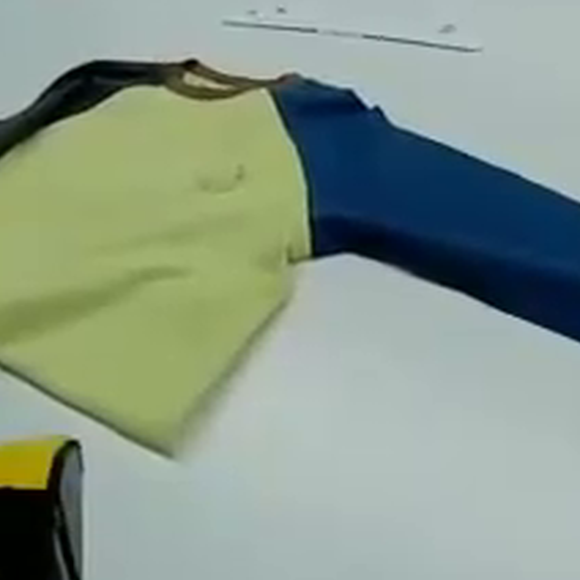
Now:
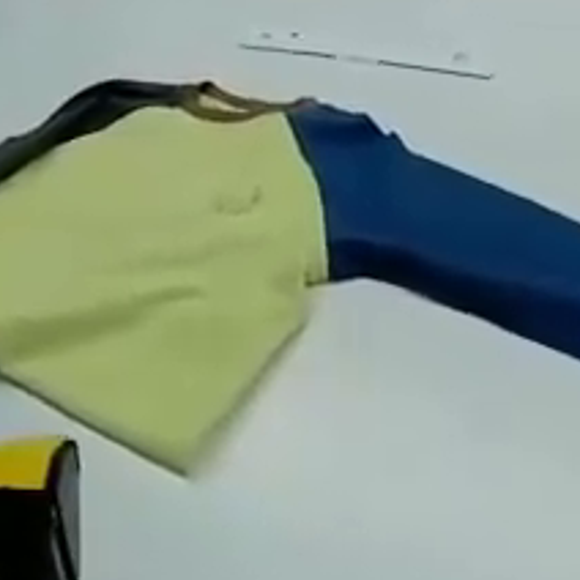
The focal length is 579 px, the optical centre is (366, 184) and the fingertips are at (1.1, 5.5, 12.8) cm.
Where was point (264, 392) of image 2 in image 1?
[247, 370]
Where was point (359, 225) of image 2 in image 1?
[342, 201]
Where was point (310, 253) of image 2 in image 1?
[293, 229]
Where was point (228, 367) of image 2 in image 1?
[211, 346]
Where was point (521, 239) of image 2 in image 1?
[505, 213]
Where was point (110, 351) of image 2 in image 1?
[94, 332]
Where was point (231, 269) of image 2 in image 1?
[214, 247]
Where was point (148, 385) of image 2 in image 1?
[132, 365]
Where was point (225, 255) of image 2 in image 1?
[209, 234]
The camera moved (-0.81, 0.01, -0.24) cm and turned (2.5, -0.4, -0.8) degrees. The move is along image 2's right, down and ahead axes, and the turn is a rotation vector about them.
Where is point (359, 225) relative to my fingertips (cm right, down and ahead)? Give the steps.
Match in image 1: (342, 201)
Lens distortion: small
Without the rotation = (342, 201) rotated by (-2.5, 0.4, 0.8) degrees = (346, 226)
Disparity in x = 346 - 359 = -13 px
Pixels from centre = 346 - 366 = -20 px
Depth = (focal length * move right - pixels from centre * move ahead) / disparity = (579 * (-0.81) - (-20) * (-0.24)) / (-13) = (-468.99 - 4.8) / (-13) = -473.79 / (-13) = 36.4 cm
Right of the camera = (x - centre x) * depth / focal length = (359 - 366) * 36.4 / 579 = -0.4 cm
Down from the camera = (y - centre y) * depth / focal length = (225 - 184) * 36.4 / 579 = 2.6 cm
Offset = (right, down, depth) - fingertips = (-0.4, 2.6, 36.4) - (1.1, 5.5, 12.8) = (-1.5, -2.9, 23.6) cm
Would the fingertips close on that exact spot? no
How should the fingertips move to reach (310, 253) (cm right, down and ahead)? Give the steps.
Match in image 1: (293, 229)
Lens distortion: small
Without the rotation = (293, 229) rotated by (-2.5, 0.4, 0.8) degrees = (296, 253)
Disparity in x = 296 - 310 = -14 px
Pixels from centre = 296 - 366 = -70 px
Depth = (focal length * move right - pixels from centre * move ahead) / disparity = (579 * (-0.81) - (-70) * (-0.24)) / (-14) = (-468.99 - 16.8) / (-14) = -485.79 / (-14) = 34.7 cm
Right of the camera = (x - centre x) * depth / focal length = (310 - 366) * 34.7 / 579 = -3.4 cm
Down from the camera = (y - centre y) * depth / focal length = (253 - 184) * 34.7 / 579 = 4.1 cm
Offset = (right, down, depth) - fingertips = (-3.4, 4.1, 34.7) - (1.1, 5.5, 12.8) = (-4.5, -1.4, 21.9) cm
Would the fingertips close on that exact spot? no
